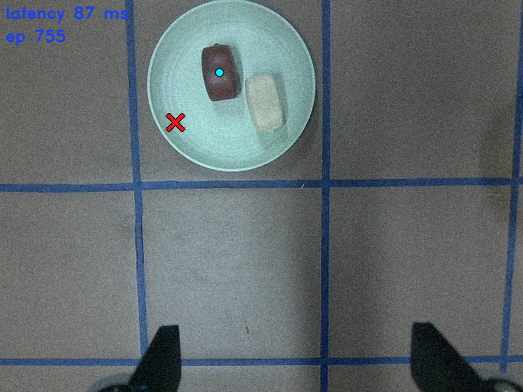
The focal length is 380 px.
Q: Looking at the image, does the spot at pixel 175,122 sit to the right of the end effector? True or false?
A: false
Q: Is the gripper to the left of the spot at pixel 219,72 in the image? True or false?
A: false
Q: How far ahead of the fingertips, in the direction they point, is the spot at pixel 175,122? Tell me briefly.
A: About 32.4 centimetres.
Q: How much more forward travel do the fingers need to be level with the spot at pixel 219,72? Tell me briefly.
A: Looks like 28.9 centimetres.
